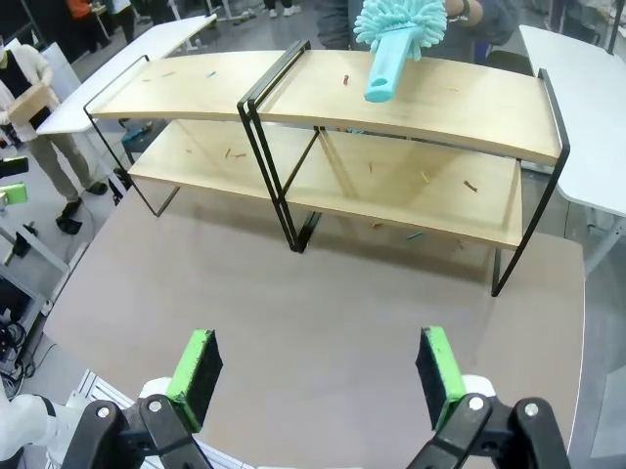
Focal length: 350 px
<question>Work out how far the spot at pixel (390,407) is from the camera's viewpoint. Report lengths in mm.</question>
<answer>Roughly 528mm from the viewpoint.</answer>
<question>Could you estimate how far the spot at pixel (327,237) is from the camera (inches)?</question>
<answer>That's 29in.</answer>
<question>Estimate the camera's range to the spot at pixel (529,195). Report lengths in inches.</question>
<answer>Around 58in.</answer>
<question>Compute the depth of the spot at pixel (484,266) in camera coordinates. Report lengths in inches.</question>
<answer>I'd say 25in.</answer>
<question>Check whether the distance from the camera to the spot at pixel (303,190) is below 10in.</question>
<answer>no</answer>
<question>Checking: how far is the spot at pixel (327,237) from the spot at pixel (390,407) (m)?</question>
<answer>About 0.36m.</answer>
